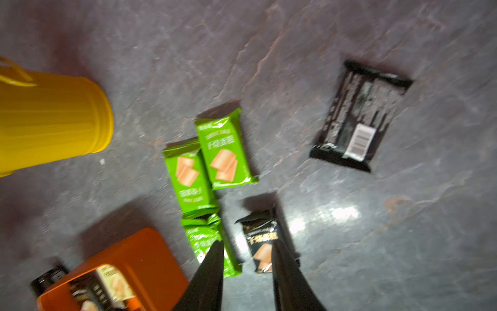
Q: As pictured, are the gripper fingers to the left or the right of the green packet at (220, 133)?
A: right
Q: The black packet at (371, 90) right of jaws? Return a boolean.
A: true
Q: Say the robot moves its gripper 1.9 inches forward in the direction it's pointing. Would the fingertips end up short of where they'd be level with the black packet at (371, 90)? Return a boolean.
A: true
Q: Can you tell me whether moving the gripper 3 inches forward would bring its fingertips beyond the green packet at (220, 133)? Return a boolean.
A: false
